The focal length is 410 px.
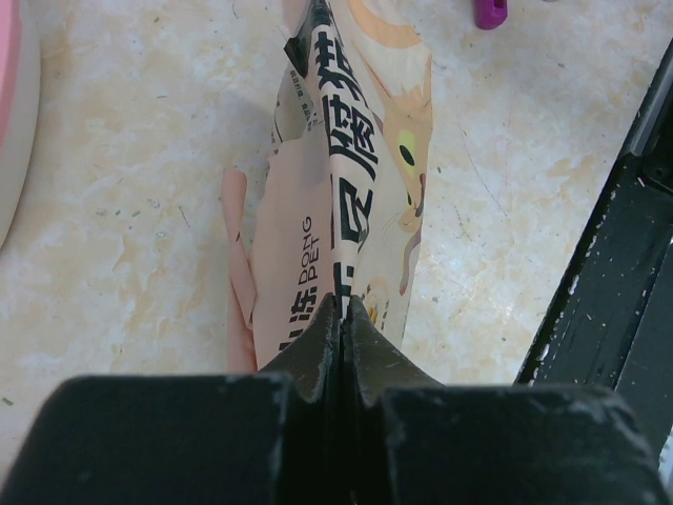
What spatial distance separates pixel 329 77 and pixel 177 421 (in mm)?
136

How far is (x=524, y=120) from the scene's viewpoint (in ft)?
1.21

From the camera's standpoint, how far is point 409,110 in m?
0.21

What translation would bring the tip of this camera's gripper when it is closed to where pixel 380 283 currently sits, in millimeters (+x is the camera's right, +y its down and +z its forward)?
(15, -7, 20)

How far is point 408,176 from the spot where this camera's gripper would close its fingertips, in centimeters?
7.3

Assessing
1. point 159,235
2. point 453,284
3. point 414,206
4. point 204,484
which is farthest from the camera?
point 453,284

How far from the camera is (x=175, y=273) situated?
0.30 meters

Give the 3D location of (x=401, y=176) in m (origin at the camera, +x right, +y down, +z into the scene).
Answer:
(0.026, -0.034, 0.180)

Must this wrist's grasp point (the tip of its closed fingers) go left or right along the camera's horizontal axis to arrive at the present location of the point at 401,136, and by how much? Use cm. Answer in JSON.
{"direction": "right", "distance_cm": 2.7}

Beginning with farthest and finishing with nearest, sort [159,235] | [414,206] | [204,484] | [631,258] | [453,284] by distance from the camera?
[631,258]
[453,284]
[159,235]
[414,206]
[204,484]

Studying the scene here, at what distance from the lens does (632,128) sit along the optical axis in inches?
15.11

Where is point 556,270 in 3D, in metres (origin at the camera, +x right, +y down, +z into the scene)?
(0.180, 0.015, 0.343)

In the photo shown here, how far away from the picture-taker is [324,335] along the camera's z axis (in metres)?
0.10

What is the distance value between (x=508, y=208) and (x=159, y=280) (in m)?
0.29

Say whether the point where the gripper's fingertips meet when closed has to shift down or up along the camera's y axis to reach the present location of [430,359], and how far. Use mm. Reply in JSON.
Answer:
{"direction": "down", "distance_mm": 62}

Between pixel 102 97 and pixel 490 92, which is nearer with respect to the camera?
pixel 102 97

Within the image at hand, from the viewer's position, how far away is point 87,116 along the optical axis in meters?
0.32

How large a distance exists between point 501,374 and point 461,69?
0.27 m

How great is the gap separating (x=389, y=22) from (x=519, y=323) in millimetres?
243

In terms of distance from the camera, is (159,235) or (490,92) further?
(490,92)

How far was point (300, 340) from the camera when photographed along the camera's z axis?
101 millimetres

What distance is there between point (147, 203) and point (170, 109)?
0.264 ft

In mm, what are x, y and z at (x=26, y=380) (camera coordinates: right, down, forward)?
(-215, 87, 277)

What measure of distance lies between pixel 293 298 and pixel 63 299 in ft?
0.71

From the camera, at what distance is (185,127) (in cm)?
32.8

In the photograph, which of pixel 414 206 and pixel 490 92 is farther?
pixel 490 92

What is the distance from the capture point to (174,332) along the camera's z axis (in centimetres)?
29.5
